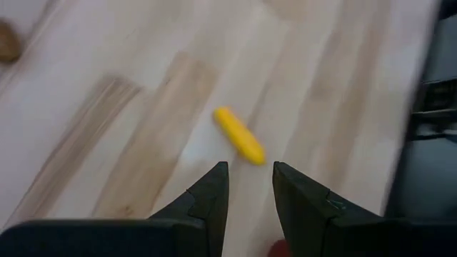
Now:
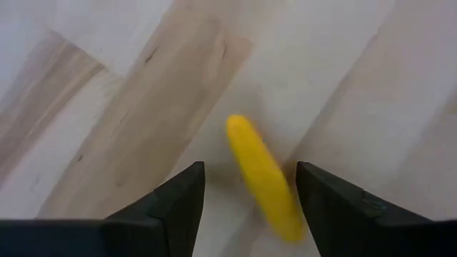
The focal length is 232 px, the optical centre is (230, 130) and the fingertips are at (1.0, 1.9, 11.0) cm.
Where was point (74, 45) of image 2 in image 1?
[123, 75]
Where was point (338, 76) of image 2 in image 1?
[262, 85]
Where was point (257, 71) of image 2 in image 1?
[224, 86]
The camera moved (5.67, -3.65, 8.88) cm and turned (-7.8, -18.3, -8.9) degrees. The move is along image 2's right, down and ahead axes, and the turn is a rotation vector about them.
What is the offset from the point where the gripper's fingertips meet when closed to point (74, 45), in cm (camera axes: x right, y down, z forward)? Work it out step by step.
Match in image 1: (123, 75)
Lens distortion: small
With the camera's turn undone = (123, 75) rotated by (7.8, 18.3, 8.9) degrees = (212, 36)
Disparity in x = 212 - 74 = 138 px
Pixels from centre = 212 - 230 = -18 px
Depth = (focal length * move right - pixels from centre * move ahead) / disparity = (232 * 5.67 - (-18) * 8.88) / 138 = (1315.44 - (-159.84)) / 138 = 1475.28 / 138 = 10.7 cm
Right of the camera = (x - centre x) * depth / focal length = (74 - 230) * 10.7 / 232 = -7.2 cm
Down from the camera = (y - centre y) * depth / focal length = (45 - 130) * 10.7 / 232 = -3.9 cm
From the fingertips = (right, down, depth) - fingertips = (-7.2, -3.9, 10.7) - (1.0, 1.9, 11.0) = (-8.2, -5.8, -0.3) cm
Between the fingers? no
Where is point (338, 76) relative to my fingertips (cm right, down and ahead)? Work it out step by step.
Match in image 1: (262, 85)
Lens distortion: small
With the camera's turn undone = (262, 85) rotated by (7.8, 18.3, 8.9) degrees = (357, 57)
Disparity in x = 357 - 338 = 19 px
Pixels from centre = 357 - 230 = 127 px
Depth = (focal length * move right - pixels from centre * move ahead) / disparity = (232 * 5.67 - 127 * 8.88) / 19 = (1315.44 - 1127.76) / 19 = 187.68 / 19 = 9.9 cm
Right of the camera = (x - centre x) * depth / focal length = (338 - 230) * 9.9 / 232 = 4.6 cm
Down from the camera = (y - centre y) * depth / focal length = (76 - 130) * 9.9 / 232 = -2.3 cm
From the fingertips = (right, down, depth) - fingertips = (4.6, -2.3, 9.9) - (1.0, 1.9, 11.0) = (3.6, -4.2, -1.1) cm
Between the fingers? no
